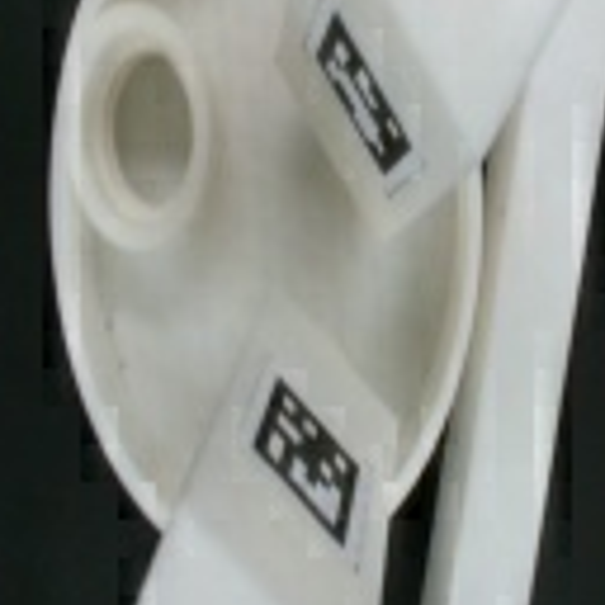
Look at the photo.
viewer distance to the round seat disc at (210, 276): 20.2cm.
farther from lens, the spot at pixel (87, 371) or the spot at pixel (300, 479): The spot at pixel (87, 371).
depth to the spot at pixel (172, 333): 20.2cm.
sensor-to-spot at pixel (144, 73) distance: 20.0cm.
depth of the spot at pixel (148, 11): 17.6cm.
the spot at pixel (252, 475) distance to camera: 13.2cm.
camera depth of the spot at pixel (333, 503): 14.3cm.
